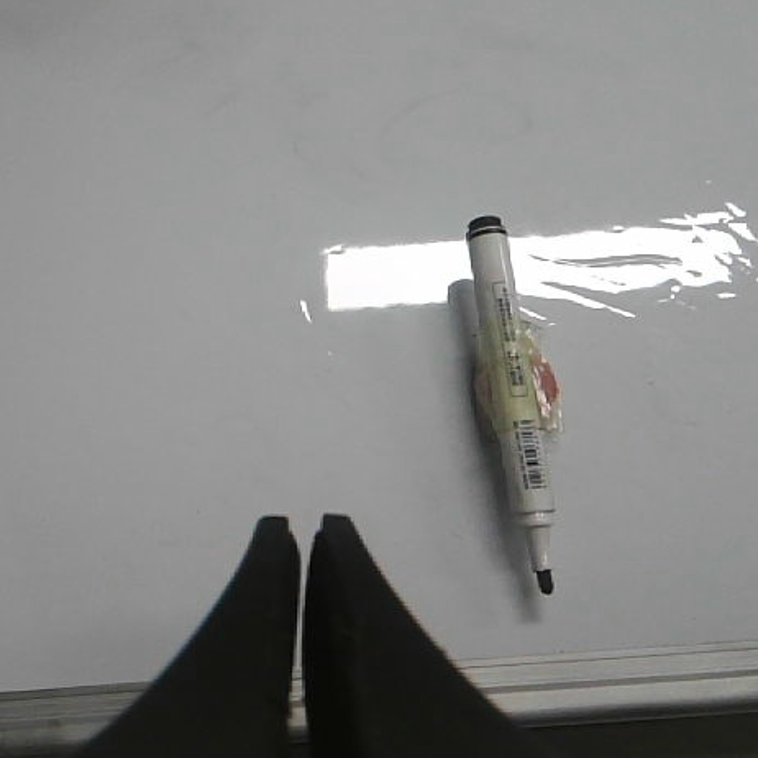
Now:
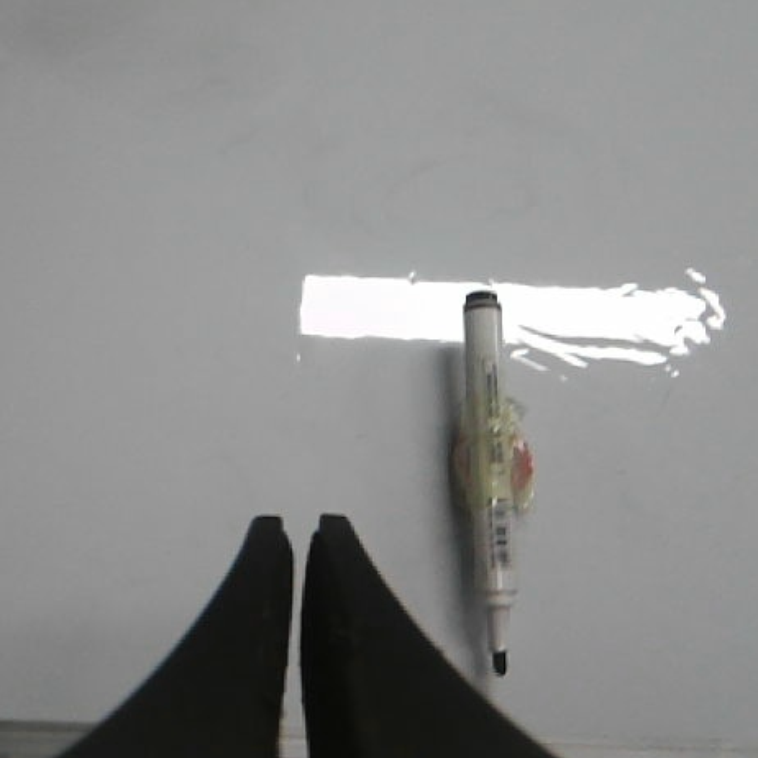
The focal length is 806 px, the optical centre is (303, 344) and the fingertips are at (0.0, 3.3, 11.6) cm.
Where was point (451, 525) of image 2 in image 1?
[479, 454]
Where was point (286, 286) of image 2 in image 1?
[290, 247]
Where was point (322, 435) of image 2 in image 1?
[340, 386]
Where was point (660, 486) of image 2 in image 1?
[696, 394]
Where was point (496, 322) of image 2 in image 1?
[502, 246]
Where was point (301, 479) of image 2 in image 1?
[324, 432]
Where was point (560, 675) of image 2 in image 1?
[609, 588]
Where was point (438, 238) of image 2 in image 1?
[438, 177]
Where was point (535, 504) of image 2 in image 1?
[564, 423]
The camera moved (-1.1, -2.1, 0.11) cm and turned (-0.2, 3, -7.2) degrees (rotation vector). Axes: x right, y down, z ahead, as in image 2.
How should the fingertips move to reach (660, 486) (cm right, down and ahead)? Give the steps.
In image 1: (696, 394)
Lens distortion: small
Without the rotation = (696, 394) rotated by (0.2, -3, 7.2) degrees = (636, 435)
Shift in y = 435 − 486 = -51 px
Pixels from centre = 435 − 344 = 91 px
Depth = (focal length × move down − pixels from centre × move ahead) / shift = (806 × (-2.1) − 91 × 0.11) / (-51) = (-1692.6 − 10.01) / (-51) = -1702.61 / (-51) = 33.4 cm
Right of the camera ≈ 14.6 cm
Down from the camera ≈ 5.8 cm
Offset = (right, down, depth) − fingertips = (14.6, 5.8, 33.4) − (0.0, 3.3, 11.6) = (14.6, 2.5, 21.8) cm
Between the fingers? no
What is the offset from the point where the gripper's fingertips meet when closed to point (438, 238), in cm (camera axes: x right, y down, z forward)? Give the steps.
In image 1: (438, 177)
Lens distortion: small
Without the rotation = (438, 177) rotated by (0.2, -3, 7.2) degrees = (415, 191)
Shift in y = 191 − 238 = -47 px
Pixels from centre = 191 − 344 = -153 px
Depth = (focal length × move down − pixels from centre × move ahead) / shift = (806 × (-2.1) − (-153) × 0.11) / (-47) = (-1692.6 − (-16.83)) / (-47) = -1675.77 / (-47) = 35.7 cm
Right of the camera = (x − centre x) × depth / focal length = (438 − 303) × 35.7 / 806 = 6.0 cm
Down from the camera = (y − centre y) × depth / focal length = (238 − 344) × 35.7 / 806 = -4.7 cm
Offset = (right, down, depth) − fingertips = (6.0, -4.7, 35.7) − (0.0, 3.3, 11.6) = (6.0, -8.0, 24.1) cm
Between the fingers? no
